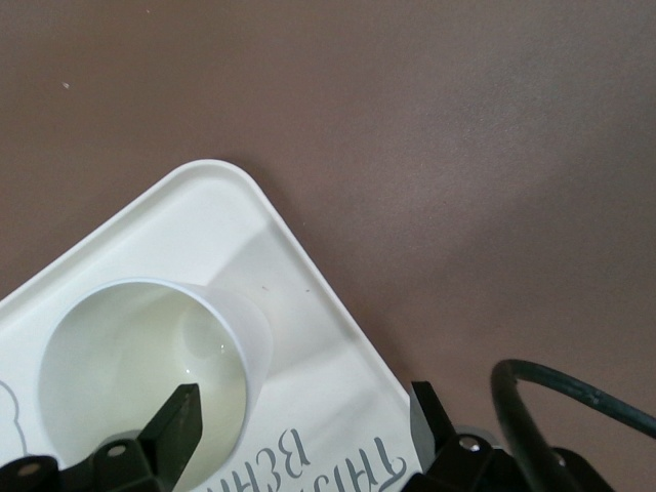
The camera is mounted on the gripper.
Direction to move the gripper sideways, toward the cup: left.
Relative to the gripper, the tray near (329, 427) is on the right.
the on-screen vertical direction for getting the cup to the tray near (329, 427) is down
